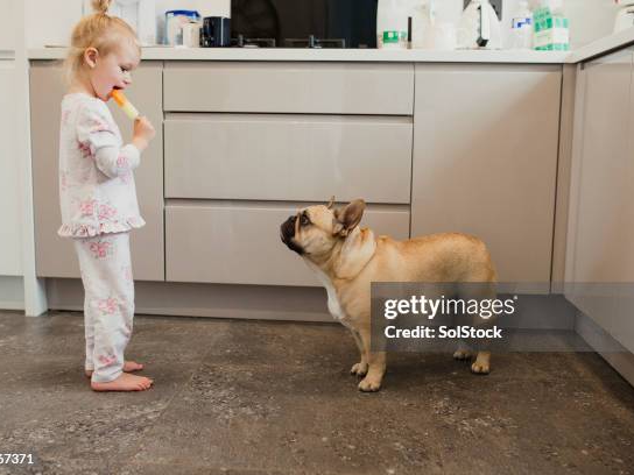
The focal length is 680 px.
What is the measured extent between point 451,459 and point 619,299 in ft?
2.52

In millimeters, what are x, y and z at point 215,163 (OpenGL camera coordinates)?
(-384, 279, -2537)

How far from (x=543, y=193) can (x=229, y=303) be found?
126 centimetres

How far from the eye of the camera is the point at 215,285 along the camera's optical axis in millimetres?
2668

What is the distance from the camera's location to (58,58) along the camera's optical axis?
8.18 feet

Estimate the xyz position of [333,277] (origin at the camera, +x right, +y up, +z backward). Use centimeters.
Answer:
(5, -11, -190)

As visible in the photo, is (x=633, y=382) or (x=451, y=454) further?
(x=633, y=382)

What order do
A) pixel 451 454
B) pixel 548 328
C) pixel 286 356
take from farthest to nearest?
pixel 548 328 > pixel 286 356 > pixel 451 454

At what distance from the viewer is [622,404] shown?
1832 millimetres

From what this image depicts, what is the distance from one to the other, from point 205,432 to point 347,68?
1.43 meters

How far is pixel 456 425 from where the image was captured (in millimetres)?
1674

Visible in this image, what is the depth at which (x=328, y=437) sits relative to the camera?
5.21 ft

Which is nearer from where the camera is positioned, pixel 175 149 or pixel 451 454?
pixel 451 454

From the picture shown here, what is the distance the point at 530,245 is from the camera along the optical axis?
248 centimetres

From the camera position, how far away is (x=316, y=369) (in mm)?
2084

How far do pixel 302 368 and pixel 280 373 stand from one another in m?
0.08

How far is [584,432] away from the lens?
164 cm

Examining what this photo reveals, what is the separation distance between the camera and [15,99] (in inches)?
101

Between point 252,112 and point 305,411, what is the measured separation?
1.21m

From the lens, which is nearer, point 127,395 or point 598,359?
point 127,395

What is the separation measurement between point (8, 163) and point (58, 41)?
0.55 metres

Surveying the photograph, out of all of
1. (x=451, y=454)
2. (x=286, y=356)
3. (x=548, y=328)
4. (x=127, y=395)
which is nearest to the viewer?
(x=451, y=454)

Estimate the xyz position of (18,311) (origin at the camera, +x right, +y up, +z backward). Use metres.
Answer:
(-1.21, -0.30, -2.71)
